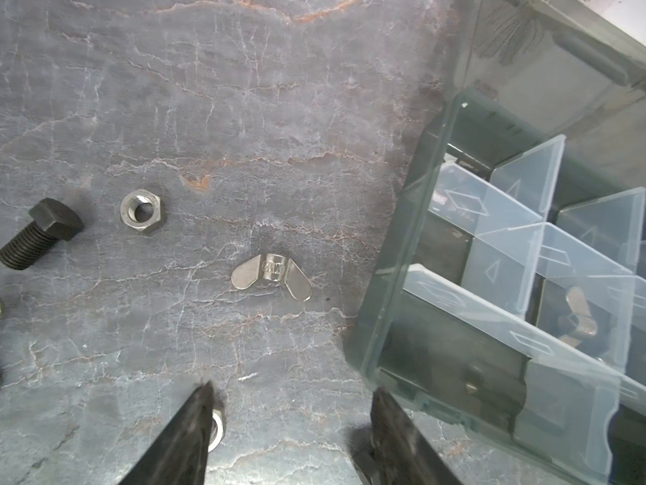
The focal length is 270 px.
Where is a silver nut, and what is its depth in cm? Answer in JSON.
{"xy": [142, 213], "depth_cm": 18.2}
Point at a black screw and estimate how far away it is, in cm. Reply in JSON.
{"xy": [55, 224], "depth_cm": 15.5}
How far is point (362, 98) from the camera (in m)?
0.23
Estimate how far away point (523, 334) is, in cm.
17.5
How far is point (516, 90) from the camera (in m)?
0.26
